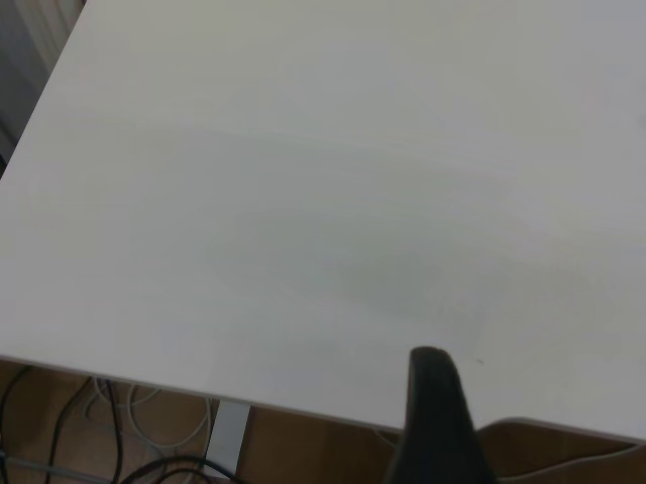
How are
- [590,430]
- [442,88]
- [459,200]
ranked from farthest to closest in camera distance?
1. [442,88]
2. [459,200]
3. [590,430]

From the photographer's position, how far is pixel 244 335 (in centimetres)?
46.8

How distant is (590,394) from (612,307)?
0.08 m

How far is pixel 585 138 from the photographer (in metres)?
0.56

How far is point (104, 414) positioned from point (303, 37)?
89.6 cm

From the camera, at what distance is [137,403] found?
3.981ft

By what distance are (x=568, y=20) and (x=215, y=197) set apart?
39.7 centimetres

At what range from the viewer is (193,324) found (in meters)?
0.47

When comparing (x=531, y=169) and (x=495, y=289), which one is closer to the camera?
(x=495, y=289)

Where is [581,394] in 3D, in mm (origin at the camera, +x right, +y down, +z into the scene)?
(185, 107, 459)

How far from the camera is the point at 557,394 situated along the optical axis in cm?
45.8

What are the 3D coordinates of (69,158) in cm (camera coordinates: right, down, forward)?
(-22.4, -7.8, 53.5)

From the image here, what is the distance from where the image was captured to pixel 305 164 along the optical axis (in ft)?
1.77

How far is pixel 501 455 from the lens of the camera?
118.2 centimetres

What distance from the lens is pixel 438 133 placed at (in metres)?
0.56

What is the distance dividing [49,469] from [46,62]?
2.515ft

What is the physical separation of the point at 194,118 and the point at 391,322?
0.840 ft

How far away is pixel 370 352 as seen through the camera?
0.47 meters

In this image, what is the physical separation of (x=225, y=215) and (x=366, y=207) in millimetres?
119

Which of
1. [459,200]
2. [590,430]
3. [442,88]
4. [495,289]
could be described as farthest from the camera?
[442,88]

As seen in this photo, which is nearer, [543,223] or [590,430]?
[590,430]

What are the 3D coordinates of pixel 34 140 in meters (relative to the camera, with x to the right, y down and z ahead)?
(-0.256, -0.095, 0.542)

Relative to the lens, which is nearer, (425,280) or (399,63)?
(425,280)
